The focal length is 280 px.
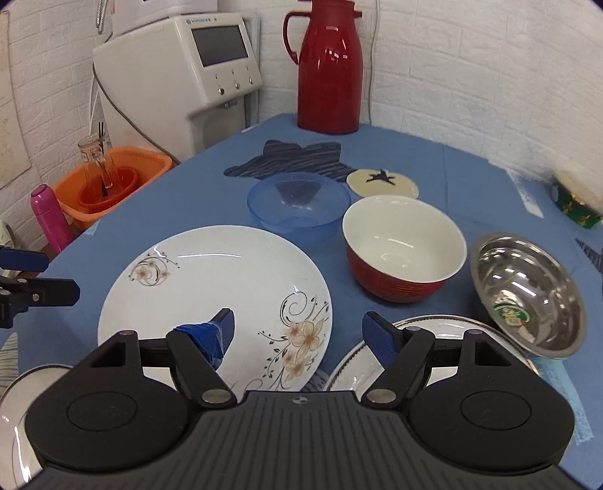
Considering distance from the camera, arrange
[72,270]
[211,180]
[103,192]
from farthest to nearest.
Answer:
[103,192], [211,180], [72,270]

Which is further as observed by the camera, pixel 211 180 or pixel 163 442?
pixel 211 180

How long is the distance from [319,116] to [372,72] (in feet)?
0.566

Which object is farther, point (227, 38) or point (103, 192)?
point (103, 192)

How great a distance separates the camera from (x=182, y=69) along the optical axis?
1.481 ft

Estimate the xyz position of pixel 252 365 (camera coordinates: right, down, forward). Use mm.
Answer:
(-36, 87, 190)

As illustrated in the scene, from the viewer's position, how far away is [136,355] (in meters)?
0.068

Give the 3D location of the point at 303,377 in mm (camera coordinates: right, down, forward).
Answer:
(1, 79, 157)

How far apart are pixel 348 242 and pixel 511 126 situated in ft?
1.825

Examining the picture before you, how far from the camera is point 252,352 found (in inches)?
7.75

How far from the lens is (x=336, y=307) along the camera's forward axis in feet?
0.760

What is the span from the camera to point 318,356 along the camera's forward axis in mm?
165

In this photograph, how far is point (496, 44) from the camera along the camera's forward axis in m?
0.358

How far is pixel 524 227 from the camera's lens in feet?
1.074

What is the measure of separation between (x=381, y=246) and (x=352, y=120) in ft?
1.268

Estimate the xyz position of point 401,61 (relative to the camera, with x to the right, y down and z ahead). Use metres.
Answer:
(0.217, -0.401, 0.488)

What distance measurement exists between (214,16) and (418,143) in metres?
0.539

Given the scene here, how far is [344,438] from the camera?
1.71 inches

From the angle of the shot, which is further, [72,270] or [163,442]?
[72,270]

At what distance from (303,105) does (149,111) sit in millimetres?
377

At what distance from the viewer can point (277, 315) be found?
0.705ft

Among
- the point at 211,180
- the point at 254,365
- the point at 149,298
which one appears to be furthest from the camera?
the point at 211,180

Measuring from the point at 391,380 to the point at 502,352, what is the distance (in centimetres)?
3.9
